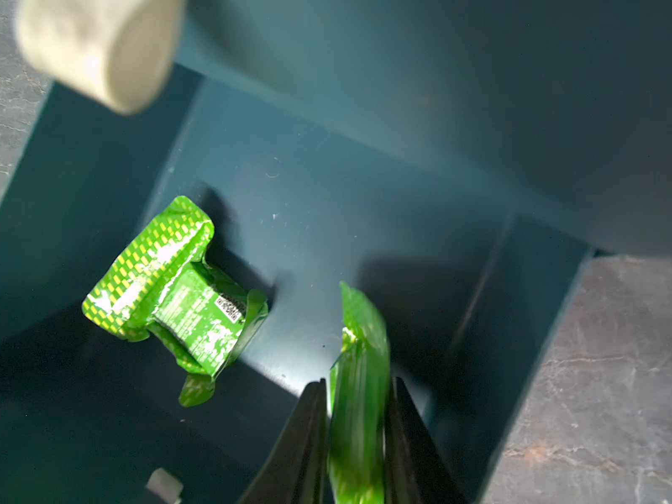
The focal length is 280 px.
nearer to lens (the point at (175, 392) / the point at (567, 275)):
the point at (567, 275)
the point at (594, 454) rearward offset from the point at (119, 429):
0.03 meters
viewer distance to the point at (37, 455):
0.12 meters
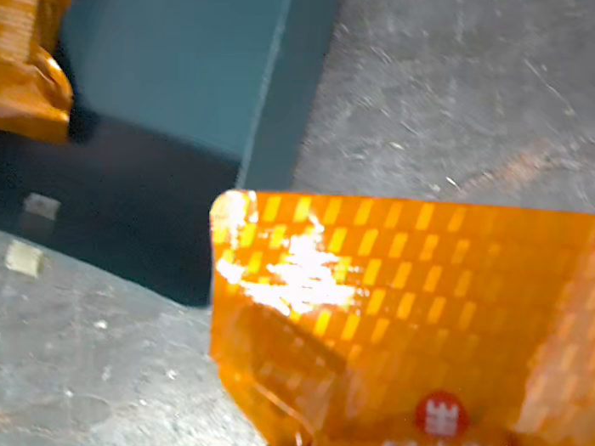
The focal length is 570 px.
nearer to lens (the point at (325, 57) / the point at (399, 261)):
the point at (399, 261)
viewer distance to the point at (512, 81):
0.24 meters
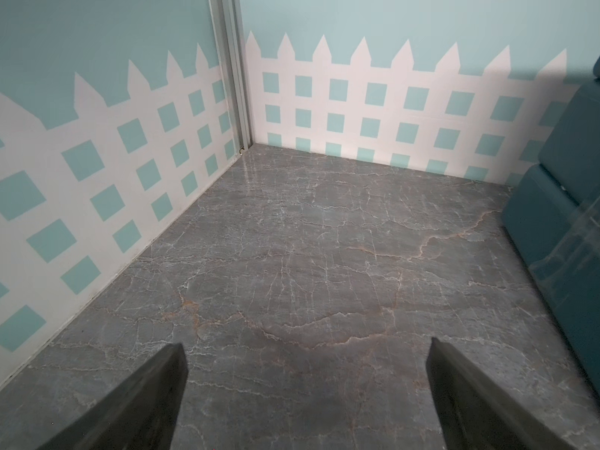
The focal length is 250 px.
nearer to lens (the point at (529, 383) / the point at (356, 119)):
the point at (529, 383)
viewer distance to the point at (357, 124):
0.42 meters
